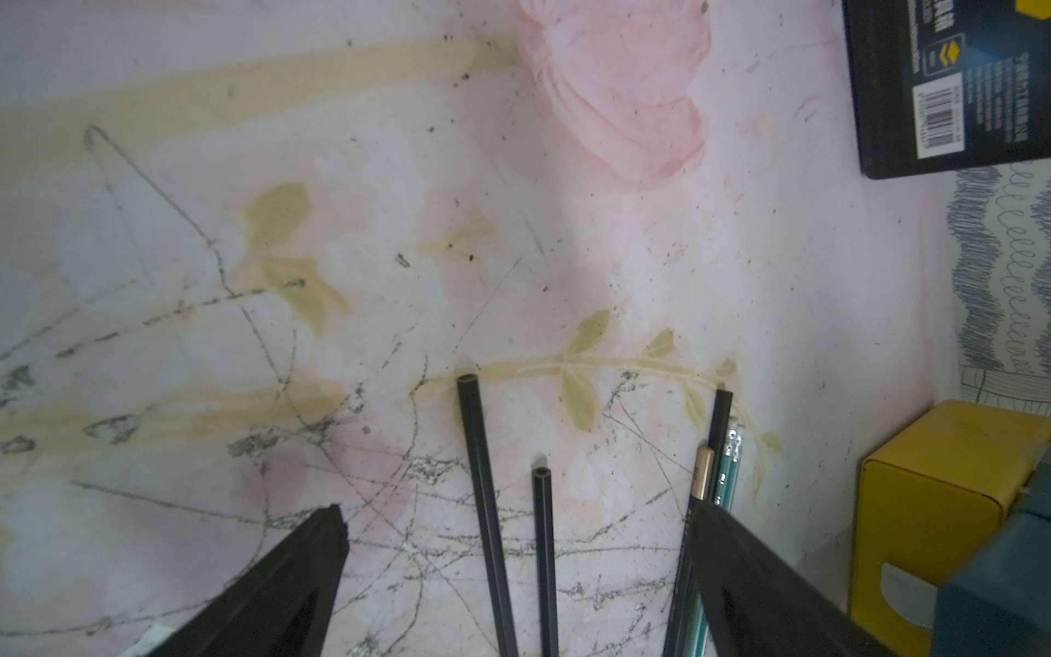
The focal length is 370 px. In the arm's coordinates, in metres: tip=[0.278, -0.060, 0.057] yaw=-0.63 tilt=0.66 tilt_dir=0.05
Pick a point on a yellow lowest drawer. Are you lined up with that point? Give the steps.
Yellow lowest drawer: pixel (943, 480)
Spot straight below the gripper: (458, 465)
Gap right in the picture ≈ 0.350 m
Gap up in the picture ≈ -0.071 m
Picture right, in the arm's axes = (cos(yaw), sin(yaw)) = (cos(-0.63), sin(-0.63)) = (0.808, -0.589)
Picture up, in the arm's axes = (-sin(yaw), cos(yaw)) = (0.589, 0.808)
Move = gap right × picture right + gap up × picture up = 0.350 × (0.808, -0.589) + (-0.071) × (0.589, 0.808) = (0.241, -0.264) m
Target = tip + move = (0.278, -0.060) + (0.241, -0.264) = (0.519, -0.324) m
Distance to move = √(0.241² + (-0.264)²) = 0.357 m
Lined up (within 0.02 m)? 0.357 ≥ 0.02, so no
